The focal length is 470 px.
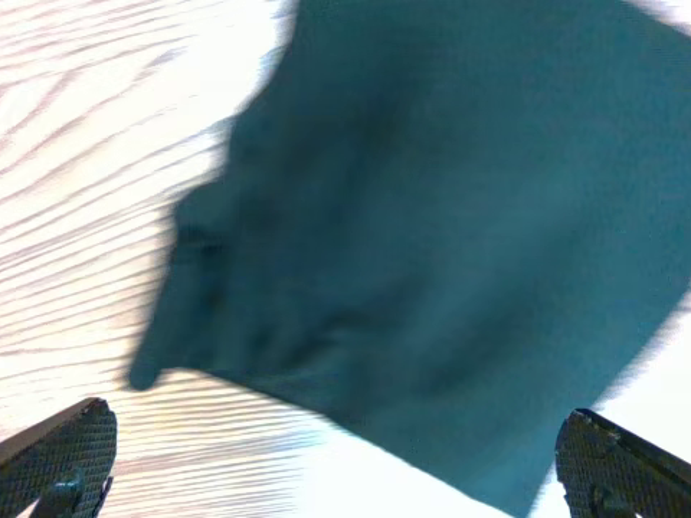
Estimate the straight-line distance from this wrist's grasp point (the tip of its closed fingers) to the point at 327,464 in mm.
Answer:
166

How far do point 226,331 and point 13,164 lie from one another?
0.12 metres

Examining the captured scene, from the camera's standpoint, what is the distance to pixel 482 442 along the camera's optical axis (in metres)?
0.23

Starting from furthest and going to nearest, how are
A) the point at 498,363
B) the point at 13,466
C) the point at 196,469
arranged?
the point at 196,469, the point at 498,363, the point at 13,466

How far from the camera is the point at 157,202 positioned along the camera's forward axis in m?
0.21

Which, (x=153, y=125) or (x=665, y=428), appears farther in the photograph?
(x=665, y=428)

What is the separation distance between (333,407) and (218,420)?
60mm

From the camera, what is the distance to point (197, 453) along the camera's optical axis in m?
0.24

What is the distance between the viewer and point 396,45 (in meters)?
0.20

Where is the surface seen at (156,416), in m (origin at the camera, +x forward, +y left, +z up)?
(0.240, 0.098, -0.082)

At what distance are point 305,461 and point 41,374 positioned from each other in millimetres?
144

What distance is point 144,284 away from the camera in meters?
0.23

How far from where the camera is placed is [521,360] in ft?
0.74

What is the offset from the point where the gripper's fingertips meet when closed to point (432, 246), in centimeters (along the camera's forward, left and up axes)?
(12.1, -4.2, 4.0)

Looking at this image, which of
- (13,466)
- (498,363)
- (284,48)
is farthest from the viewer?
(498,363)

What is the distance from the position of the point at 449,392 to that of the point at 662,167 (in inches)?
5.52

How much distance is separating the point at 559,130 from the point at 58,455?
20.9 cm

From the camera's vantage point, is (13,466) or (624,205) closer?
(13,466)

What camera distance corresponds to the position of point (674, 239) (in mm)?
213

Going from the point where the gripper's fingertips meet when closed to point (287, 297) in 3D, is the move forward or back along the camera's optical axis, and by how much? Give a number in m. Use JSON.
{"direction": "forward", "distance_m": 0.129}

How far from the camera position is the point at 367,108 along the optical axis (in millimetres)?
204

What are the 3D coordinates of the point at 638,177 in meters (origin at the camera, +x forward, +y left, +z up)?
(0.207, -0.130, 0.036)

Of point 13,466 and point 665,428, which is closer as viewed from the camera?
point 13,466

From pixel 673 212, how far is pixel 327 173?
156 millimetres

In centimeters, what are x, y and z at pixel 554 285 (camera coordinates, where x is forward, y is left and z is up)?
(21.8, -9.8, -1.2)

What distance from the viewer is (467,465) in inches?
9.35

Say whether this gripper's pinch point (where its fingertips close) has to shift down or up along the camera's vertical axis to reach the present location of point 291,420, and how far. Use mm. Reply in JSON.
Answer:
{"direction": "down", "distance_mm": 49}
